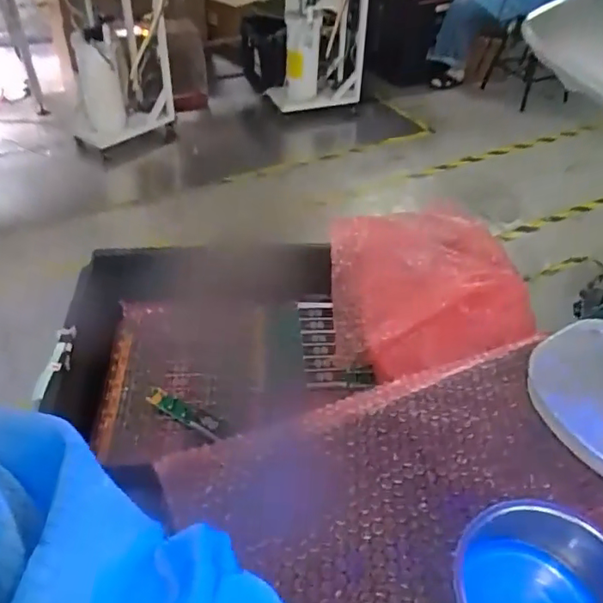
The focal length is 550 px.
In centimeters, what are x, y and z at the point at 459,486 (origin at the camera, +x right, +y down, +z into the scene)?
(13.8, 16.1, 47.4)

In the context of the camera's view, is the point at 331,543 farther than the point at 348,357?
No

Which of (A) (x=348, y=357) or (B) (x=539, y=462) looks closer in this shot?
(B) (x=539, y=462)

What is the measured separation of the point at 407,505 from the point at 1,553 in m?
0.35

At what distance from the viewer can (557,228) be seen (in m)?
2.33

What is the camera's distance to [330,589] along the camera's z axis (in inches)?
16.00

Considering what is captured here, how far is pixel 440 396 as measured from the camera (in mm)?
547

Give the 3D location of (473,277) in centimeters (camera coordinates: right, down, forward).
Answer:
(23.7, -3.3, 75.1)

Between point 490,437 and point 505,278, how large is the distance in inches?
11.92

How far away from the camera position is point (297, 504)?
1.470 feet

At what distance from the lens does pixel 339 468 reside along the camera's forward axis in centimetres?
47.9

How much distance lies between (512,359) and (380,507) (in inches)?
9.31

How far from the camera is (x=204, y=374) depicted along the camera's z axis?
830 millimetres

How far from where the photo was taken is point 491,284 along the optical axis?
0.74 metres

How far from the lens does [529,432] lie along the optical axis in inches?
20.49

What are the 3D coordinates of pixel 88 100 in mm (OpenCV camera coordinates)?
(-997, -937, 2546)

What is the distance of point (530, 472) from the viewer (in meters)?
0.49

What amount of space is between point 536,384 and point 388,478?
17.8 cm

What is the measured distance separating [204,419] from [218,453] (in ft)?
0.89

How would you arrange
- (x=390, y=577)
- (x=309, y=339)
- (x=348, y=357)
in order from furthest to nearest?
(x=309, y=339) > (x=348, y=357) > (x=390, y=577)

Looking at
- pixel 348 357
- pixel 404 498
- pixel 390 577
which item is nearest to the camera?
pixel 390 577

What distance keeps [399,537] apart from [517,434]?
6.43 inches

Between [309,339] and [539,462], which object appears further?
[309,339]
